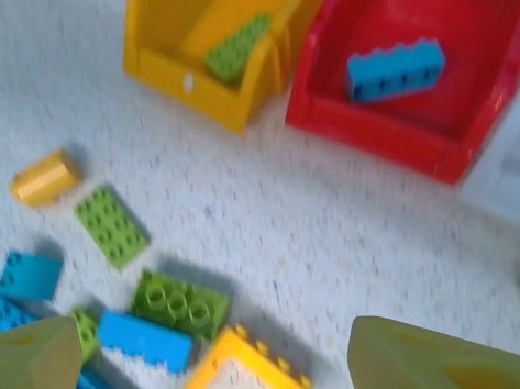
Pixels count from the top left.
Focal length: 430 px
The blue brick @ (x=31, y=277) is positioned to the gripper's left.
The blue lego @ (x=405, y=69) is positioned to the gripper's right.
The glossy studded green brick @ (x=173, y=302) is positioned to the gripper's left.
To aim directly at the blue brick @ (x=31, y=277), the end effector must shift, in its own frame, down.
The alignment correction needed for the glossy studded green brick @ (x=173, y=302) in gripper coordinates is 2.5 cm to the left and 13.3 cm down.
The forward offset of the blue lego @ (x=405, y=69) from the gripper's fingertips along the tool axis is 23.5 cm.
